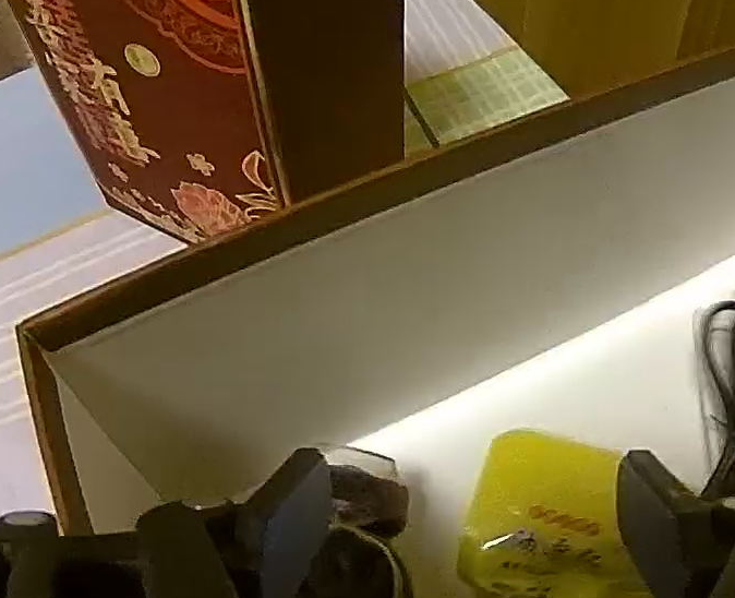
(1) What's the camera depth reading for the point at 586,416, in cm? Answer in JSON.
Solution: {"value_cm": 25.7}
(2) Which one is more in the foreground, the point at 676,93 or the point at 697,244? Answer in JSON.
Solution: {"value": "point at 676,93"}
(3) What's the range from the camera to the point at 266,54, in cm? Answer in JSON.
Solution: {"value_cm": 19.8}
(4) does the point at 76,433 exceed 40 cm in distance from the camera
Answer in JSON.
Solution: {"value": false}
